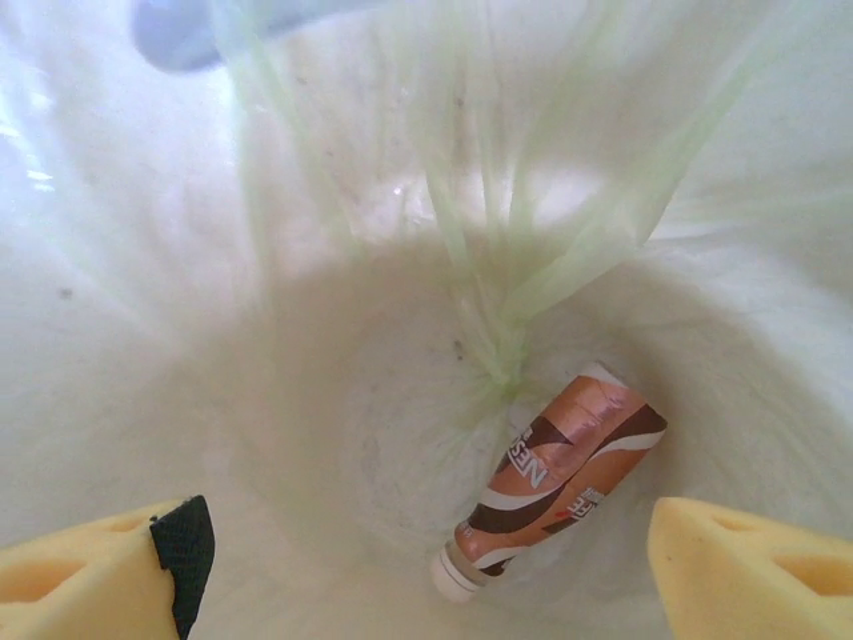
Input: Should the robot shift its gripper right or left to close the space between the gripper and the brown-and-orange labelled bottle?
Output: right
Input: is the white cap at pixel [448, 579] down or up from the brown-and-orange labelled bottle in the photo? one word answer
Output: down
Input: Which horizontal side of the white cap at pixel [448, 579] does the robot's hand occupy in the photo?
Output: left
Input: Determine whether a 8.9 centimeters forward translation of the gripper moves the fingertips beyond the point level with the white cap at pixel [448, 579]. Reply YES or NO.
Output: NO
